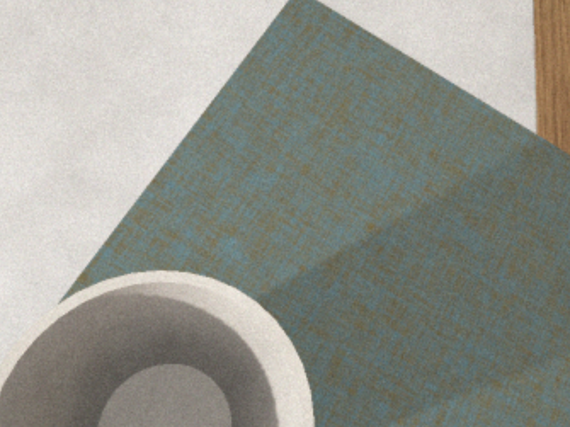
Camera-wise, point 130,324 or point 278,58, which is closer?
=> point 130,324
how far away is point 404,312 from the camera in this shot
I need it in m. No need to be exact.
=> about 0.30m
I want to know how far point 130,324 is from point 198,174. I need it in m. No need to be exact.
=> about 0.11m
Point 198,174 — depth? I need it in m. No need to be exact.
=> about 0.30m
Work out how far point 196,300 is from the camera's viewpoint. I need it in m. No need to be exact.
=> about 0.19m
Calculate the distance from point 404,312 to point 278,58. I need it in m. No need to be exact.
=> about 0.14m
